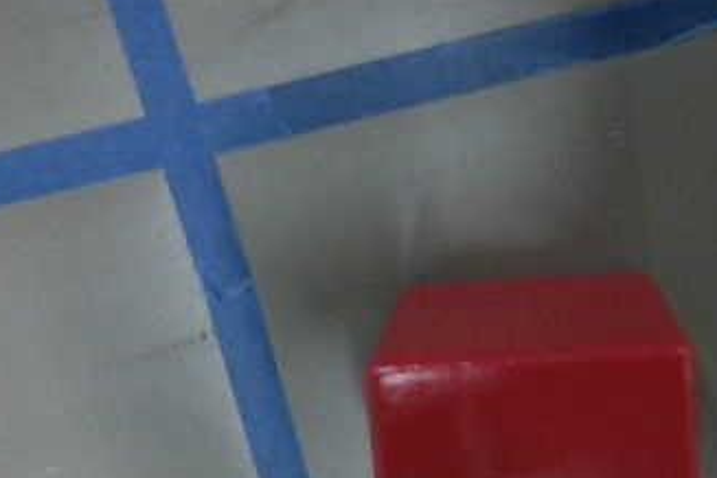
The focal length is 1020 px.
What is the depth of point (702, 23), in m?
0.185
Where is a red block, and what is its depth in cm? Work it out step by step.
Pixel: (533, 408)
Opposite edges: (375, 470), (695, 454)
Span in pixels = √((695 − 375)² + (470 − 454)²) = 320 px
Actual span ≈ 4.8 cm
Depth = focal length × actual span / span in pixels = 1020 × 4.8 / 320 = 15.3 cm
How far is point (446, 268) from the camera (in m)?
0.195
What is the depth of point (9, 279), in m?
0.195
